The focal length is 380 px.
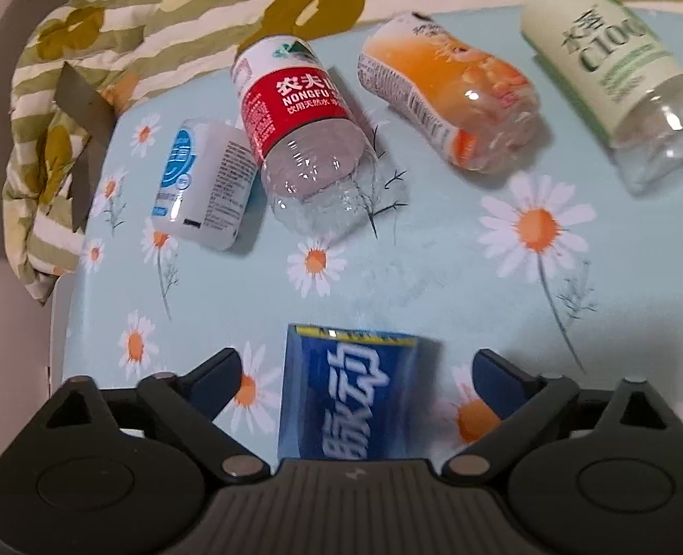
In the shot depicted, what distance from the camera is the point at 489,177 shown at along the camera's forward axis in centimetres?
19.1

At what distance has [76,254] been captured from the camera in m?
0.786

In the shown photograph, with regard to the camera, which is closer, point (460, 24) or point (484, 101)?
point (484, 101)

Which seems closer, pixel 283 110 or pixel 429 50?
pixel 429 50

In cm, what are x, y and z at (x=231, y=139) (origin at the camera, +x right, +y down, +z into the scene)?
(-6.8, -8.4, 22.1)

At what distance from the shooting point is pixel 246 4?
0.601m

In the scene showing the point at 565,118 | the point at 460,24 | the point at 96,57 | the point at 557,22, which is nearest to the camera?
the point at 557,22

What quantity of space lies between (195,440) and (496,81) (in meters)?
0.169

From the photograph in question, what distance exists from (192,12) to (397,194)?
0.779 metres

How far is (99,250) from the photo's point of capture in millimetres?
354

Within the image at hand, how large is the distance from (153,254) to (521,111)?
294 mm

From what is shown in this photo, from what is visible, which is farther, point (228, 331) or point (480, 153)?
point (228, 331)

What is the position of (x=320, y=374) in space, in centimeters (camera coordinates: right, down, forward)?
(-0.9, 3.9, 15.3)

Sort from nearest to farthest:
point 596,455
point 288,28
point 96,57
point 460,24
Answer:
point 596,455 → point 460,24 → point 288,28 → point 96,57

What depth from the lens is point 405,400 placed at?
0.162 metres

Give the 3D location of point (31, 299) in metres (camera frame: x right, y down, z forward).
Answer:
(-1.083, 0.086, 1.021)

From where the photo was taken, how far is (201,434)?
67 mm

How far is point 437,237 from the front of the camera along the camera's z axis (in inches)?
7.91

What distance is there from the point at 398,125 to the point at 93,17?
1.065 metres

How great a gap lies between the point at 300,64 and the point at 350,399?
0.586ft

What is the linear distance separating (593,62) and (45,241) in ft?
3.851

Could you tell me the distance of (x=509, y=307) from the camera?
18.1cm

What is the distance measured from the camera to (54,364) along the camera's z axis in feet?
1.049
